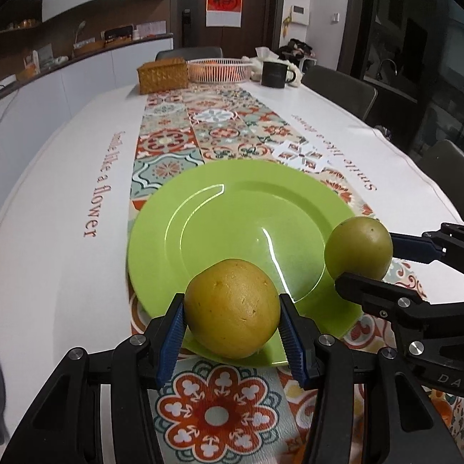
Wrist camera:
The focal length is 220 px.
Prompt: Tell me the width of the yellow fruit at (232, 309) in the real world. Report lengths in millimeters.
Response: 47

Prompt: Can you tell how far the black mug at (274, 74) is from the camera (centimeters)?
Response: 56.5

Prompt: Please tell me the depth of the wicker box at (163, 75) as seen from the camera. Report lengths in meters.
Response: 0.507

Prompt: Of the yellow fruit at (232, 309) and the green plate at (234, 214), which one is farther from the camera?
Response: green plate

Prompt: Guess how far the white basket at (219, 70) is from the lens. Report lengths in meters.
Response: 0.559

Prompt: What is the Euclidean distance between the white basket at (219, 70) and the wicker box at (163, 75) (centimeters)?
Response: 18.6

